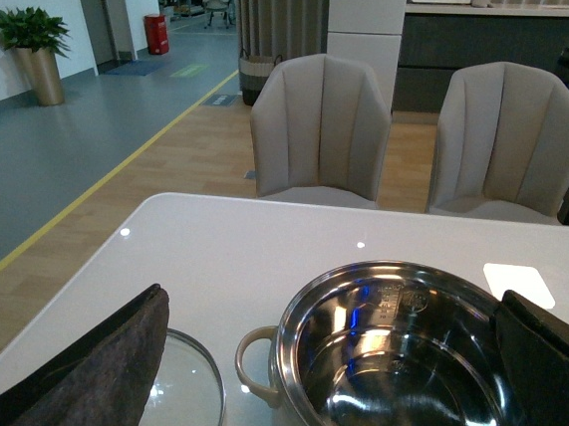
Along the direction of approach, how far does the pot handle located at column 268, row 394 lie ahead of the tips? roughly 139 millimetres
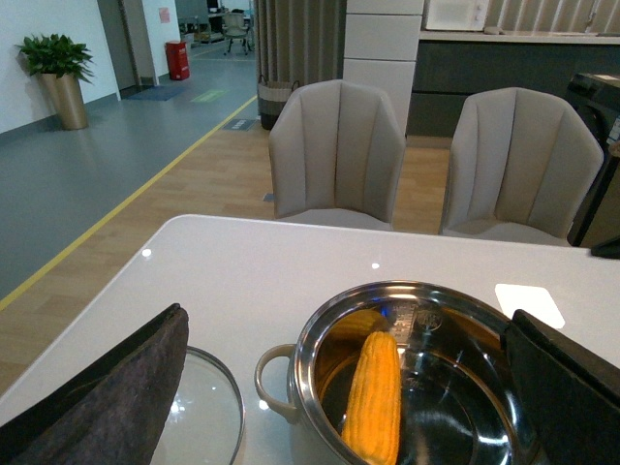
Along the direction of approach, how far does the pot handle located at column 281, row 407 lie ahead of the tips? roughly 140 millimetres
